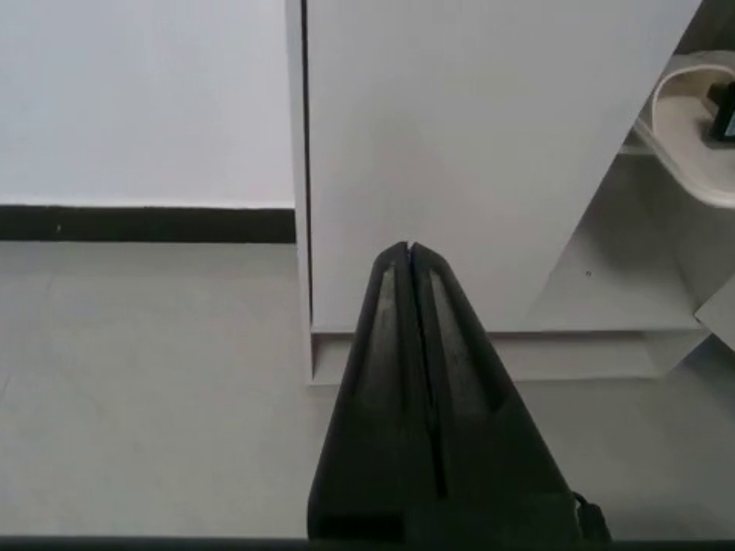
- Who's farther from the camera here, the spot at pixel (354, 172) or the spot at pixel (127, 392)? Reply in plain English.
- The spot at pixel (127, 392) is the more distant one.
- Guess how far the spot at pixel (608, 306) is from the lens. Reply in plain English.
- It's 49.2 centimeters away.
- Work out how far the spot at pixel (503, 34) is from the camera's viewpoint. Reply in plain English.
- I'd say 26.0 centimeters.
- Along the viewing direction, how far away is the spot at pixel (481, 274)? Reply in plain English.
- Somewhere near 40.6 centimeters.
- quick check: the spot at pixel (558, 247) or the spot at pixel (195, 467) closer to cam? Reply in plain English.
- The spot at pixel (558, 247), by the look of it.
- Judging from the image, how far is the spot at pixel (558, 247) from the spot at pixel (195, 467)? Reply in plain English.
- Close to 39.1 centimeters.
